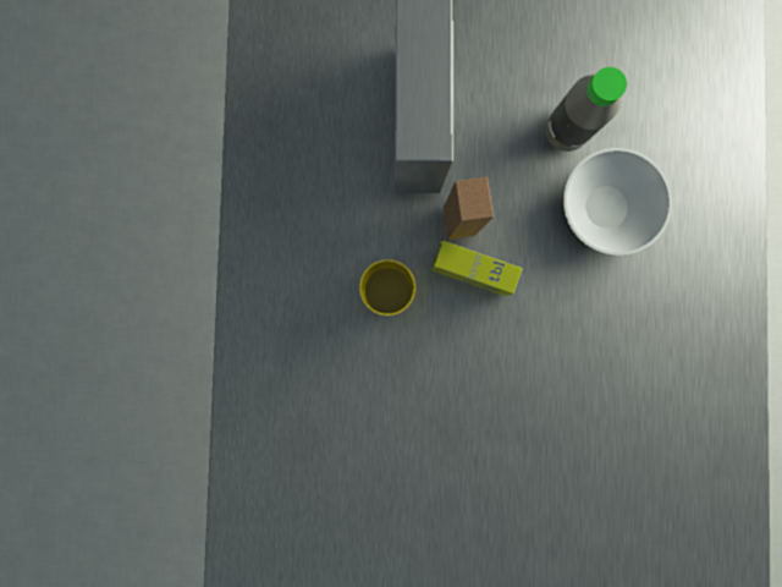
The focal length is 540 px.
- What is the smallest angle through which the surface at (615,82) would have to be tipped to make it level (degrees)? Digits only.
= 0
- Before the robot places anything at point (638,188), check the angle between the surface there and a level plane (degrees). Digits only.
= 36
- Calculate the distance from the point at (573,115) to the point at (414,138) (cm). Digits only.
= 15.9
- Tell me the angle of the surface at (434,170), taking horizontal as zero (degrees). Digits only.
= 90
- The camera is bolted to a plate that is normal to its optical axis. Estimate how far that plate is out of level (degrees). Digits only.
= 3
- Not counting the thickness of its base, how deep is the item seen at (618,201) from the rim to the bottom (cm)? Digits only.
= 2.9
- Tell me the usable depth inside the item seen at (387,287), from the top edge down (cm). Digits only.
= 5.5
